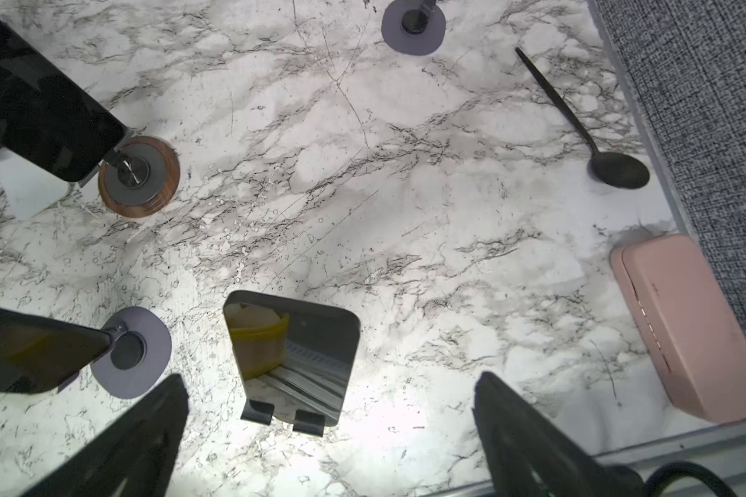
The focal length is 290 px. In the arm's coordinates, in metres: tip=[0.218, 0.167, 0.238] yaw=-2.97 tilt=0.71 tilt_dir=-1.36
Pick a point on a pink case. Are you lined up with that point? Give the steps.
Pink case: at (658, 284)
Going straight down, the gripper lands at: (334, 329)
Offset right in the picture ≈ 0.323 m
Offset up in the picture ≈ 0.039 m
Picture right, in the arm's axes = (cos(yaw), sin(yaw)) = (cos(-2.97), sin(-2.97)) = (-0.985, -0.171)
Picture up, in the arm's axes = (-sin(yaw), cos(yaw)) = (0.171, -0.985)
Move = offset right × picture right + offset up × picture up = 0.323 × (-0.985, -0.171) + 0.039 × (0.171, -0.985) = (-0.311, -0.094) m
Goal = tip + move = (0.218, 0.167) + (-0.311, -0.094) = (-0.093, 0.073) m
Length of the move = √((-0.311)² + (-0.094)²) = 0.325 m
Lined up (within 0.02 m)? 0.325 ≥ 0.02, so no
